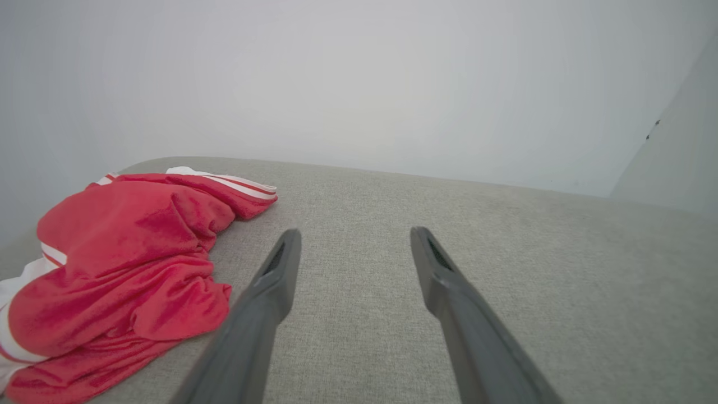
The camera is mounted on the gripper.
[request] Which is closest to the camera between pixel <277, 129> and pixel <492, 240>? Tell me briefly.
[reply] Measured from the camera, the closer of pixel <277, 129> and pixel <492, 240> is pixel <492, 240>.
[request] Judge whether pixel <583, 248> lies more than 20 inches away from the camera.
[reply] No.
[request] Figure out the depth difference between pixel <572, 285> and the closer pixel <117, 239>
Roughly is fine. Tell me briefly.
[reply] From the viewpoint, pixel <572, 285> is farther than pixel <117, 239> by approximately 4 inches.
